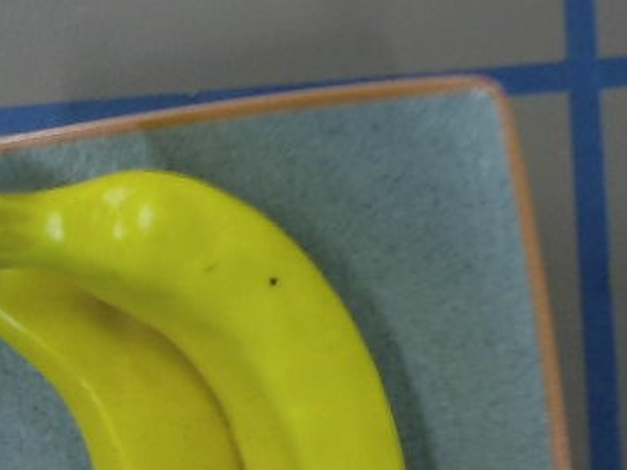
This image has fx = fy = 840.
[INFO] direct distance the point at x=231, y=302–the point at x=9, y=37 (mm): 157
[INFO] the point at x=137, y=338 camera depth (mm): 240
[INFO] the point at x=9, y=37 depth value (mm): 316
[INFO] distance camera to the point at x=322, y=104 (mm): 228
